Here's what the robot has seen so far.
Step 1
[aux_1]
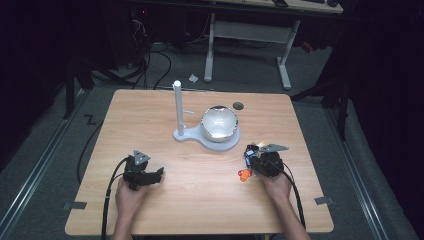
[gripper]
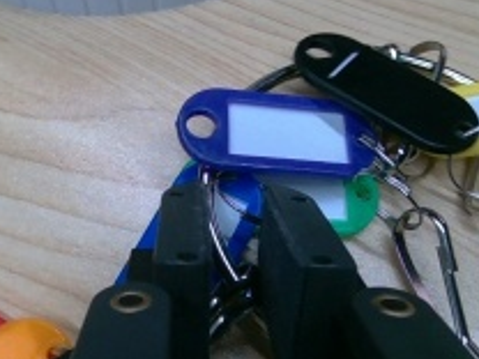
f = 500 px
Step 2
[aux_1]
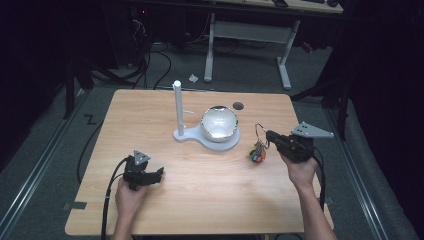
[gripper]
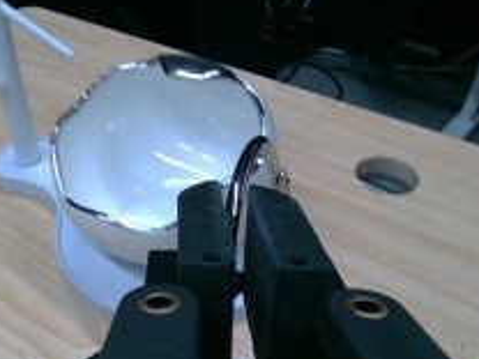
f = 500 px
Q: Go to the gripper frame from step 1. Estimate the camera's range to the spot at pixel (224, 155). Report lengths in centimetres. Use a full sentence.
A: The camera's distance to the spot at pixel (224, 155) comes out to 10.5 centimeters.
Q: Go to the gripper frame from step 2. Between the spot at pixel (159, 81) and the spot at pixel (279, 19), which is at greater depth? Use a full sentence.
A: Of the spot at pixel (159, 81) and the spot at pixel (279, 19), the one with the larger depth is the spot at pixel (279, 19).
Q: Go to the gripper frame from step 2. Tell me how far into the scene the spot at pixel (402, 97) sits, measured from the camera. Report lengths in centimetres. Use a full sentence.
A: The z-distance from the camera to the spot at pixel (402, 97) is 180.4 centimeters.
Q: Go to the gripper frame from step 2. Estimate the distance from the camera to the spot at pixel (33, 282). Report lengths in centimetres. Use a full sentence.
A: The spot at pixel (33, 282) lies at roughly 31.3 centimeters from the camera.
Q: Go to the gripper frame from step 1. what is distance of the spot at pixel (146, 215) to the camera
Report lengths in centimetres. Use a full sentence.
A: Measured from the camera, the spot at pixel (146, 215) is 11.9 centimeters away.
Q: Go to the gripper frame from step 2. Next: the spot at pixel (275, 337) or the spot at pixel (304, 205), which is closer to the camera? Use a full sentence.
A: Out of the spot at pixel (275, 337) and the spot at pixel (304, 205), closest to the camera is the spot at pixel (275, 337).
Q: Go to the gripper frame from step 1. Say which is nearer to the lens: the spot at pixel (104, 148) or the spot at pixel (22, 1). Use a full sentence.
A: When the spot at pixel (104, 148) and the spot at pixel (22, 1) are compared by distance to the camera, the closer is the spot at pixel (104, 148).
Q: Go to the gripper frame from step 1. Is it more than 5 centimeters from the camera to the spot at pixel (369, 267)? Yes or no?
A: yes
